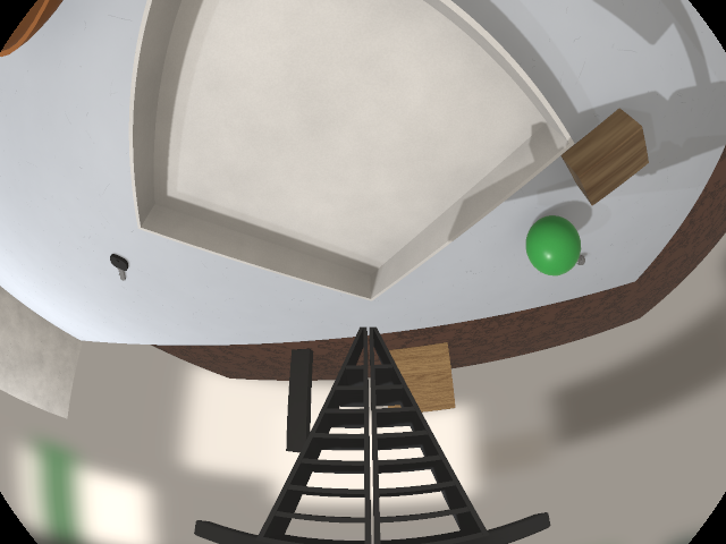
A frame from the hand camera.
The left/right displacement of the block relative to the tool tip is 12 cm right.
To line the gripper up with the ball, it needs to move 11 cm right.
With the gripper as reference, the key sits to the left.
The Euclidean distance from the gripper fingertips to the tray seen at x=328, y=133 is 9 cm.
